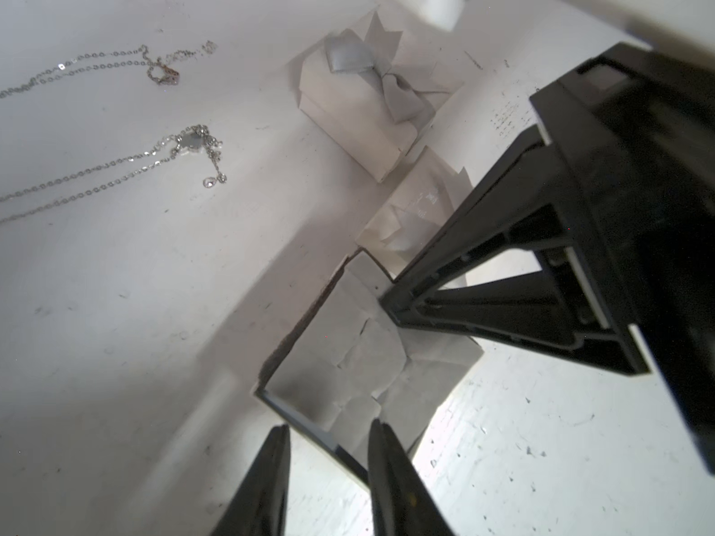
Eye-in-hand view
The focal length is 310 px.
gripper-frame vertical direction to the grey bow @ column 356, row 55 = up
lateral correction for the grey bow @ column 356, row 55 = right
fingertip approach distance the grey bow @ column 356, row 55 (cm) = 13.5
